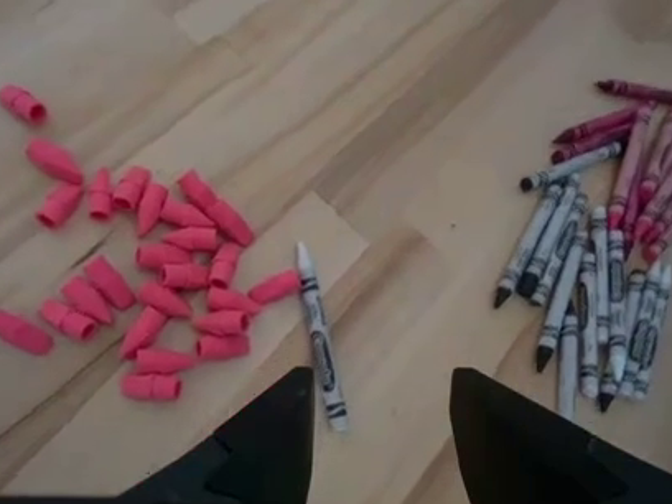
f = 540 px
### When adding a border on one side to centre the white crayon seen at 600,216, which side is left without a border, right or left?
left

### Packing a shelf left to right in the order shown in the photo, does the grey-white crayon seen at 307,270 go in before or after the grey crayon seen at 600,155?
before

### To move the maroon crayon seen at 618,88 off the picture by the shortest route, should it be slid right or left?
right

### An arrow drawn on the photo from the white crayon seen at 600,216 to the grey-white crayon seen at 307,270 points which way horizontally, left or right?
left

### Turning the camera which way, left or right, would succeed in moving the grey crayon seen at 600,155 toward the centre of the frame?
right

